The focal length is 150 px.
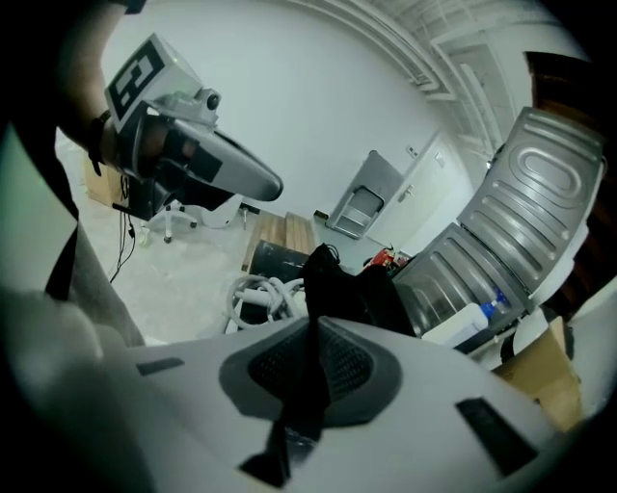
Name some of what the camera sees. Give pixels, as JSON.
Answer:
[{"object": "black bag", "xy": [340, 284]}]

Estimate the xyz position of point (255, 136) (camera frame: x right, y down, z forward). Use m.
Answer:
(-0.637, -1.218, 1.345)

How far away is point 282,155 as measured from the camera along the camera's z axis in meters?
1.526

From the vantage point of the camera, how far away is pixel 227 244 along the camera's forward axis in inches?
50.67

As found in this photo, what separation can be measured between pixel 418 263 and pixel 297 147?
5.417 ft

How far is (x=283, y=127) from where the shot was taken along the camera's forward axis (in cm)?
133.3

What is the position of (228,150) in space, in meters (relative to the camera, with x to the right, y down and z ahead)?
(-0.060, -0.066, 0.083)

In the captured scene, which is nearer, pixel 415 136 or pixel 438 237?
pixel 438 237

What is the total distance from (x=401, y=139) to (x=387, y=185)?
68.9 centimetres

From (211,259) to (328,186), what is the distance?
1584 millimetres

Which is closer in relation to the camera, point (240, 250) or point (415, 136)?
point (240, 250)

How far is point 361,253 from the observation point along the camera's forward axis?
197.4 centimetres

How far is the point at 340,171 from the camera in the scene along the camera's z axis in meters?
1.734

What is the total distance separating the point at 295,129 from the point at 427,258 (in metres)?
1.725

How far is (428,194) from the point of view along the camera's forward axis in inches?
81.34

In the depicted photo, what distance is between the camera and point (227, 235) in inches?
53.38

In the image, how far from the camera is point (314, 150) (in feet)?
5.053
